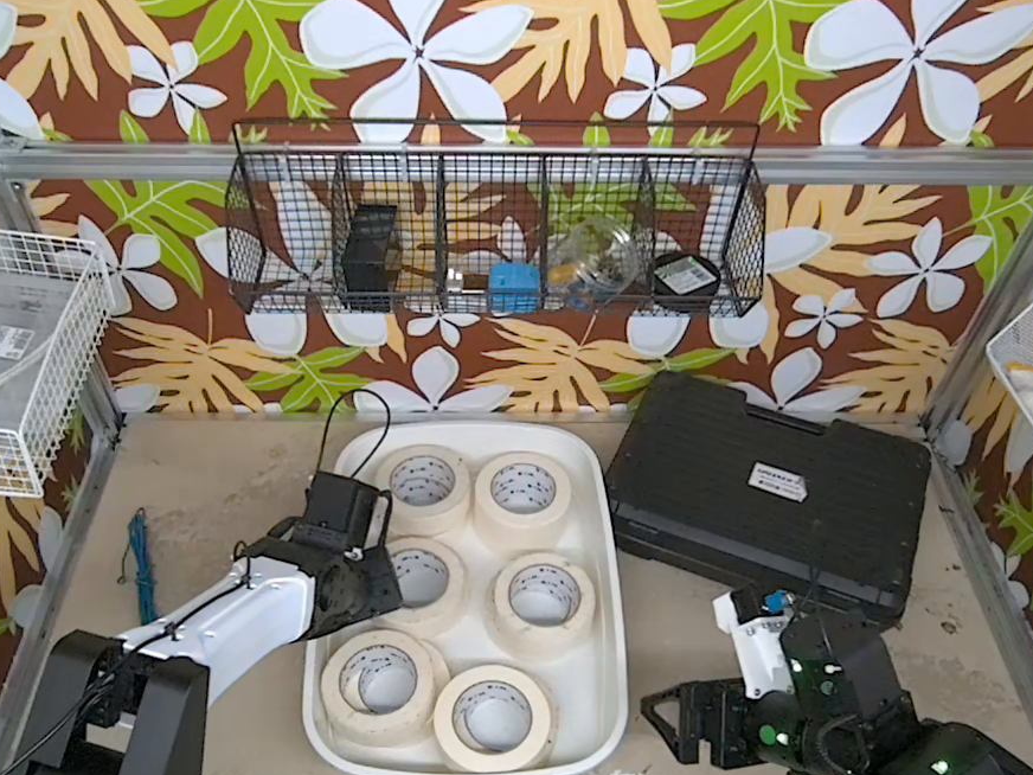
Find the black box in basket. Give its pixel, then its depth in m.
(370, 235), 1.018 m
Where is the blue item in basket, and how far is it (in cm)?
(515, 287), 96.9 cm
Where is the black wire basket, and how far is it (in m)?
(355, 234), 1.015 m
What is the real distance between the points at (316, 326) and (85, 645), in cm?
72.1
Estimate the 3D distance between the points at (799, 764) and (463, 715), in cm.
36.0
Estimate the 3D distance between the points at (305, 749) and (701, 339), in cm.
73.9
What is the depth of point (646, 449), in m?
1.105
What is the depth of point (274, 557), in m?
0.687
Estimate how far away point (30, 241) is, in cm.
85.0
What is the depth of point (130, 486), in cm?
117.7
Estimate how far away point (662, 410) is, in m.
1.157
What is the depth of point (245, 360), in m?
1.209
